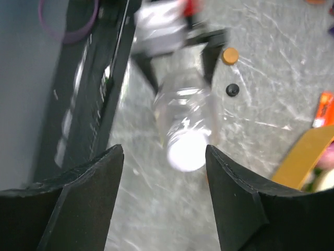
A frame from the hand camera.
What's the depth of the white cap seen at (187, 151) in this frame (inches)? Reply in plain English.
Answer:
The distance from the camera to the white cap seen at (187, 151) is 7.7 in.
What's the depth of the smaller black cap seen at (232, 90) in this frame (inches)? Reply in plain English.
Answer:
The distance from the camera to the smaller black cap seen at (232, 90) is 19.4 in.
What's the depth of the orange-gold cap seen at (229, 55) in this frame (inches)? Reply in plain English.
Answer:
The distance from the camera to the orange-gold cap seen at (229, 55) is 19.5 in.
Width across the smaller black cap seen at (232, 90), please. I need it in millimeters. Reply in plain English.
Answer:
To fit around the smaller black cap seen at (232, 90), the fingers should spread 33 mm.
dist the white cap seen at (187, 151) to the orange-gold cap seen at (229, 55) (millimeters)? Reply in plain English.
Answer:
The distance from the white cap seen at (187, 151) to the orange-gold cap seen at (229, 55) is 378 mm.
